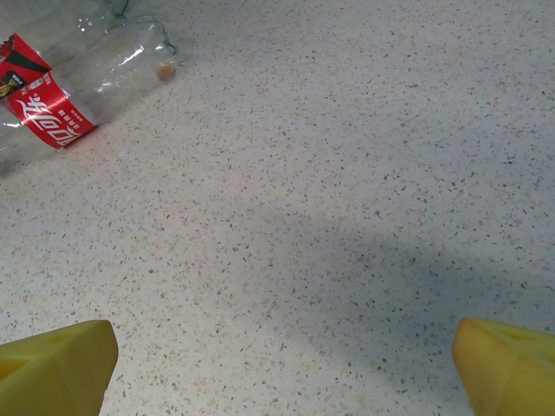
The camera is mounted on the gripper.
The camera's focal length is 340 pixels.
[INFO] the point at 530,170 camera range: 239 millimeters
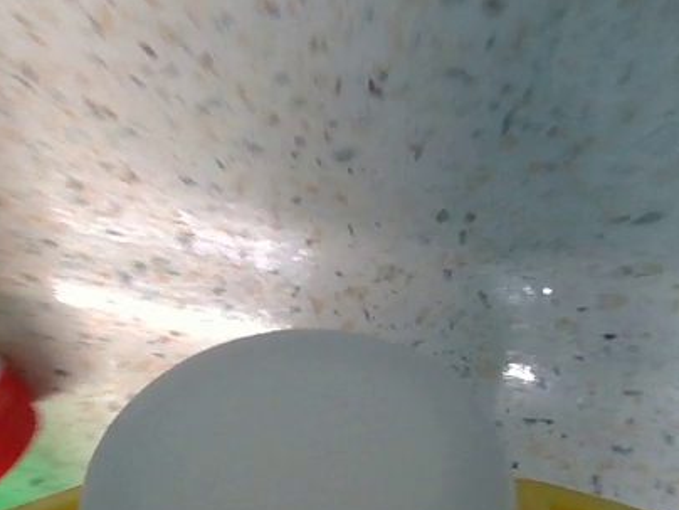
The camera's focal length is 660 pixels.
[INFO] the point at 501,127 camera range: 112 millimeters
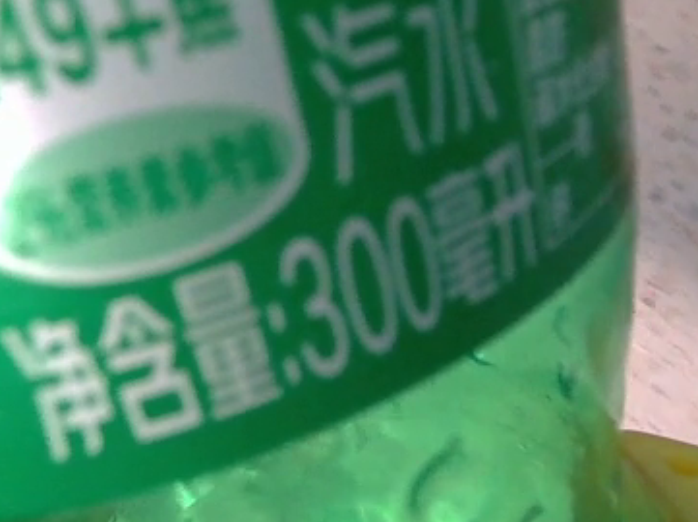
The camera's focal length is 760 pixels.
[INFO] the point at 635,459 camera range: 83 millimeters
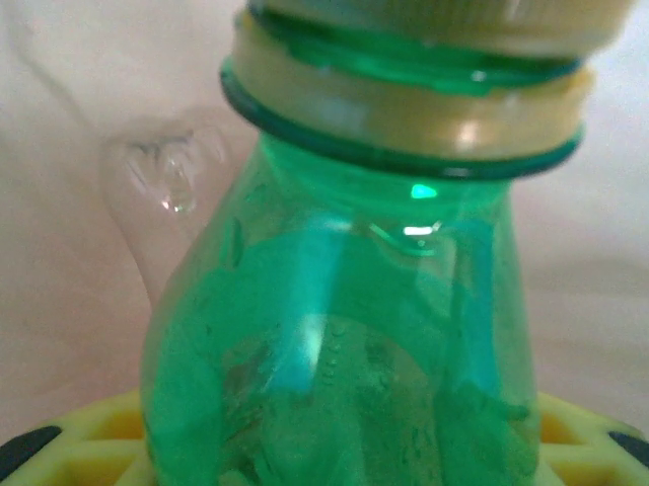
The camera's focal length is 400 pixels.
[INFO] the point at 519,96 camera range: 320 millimeters
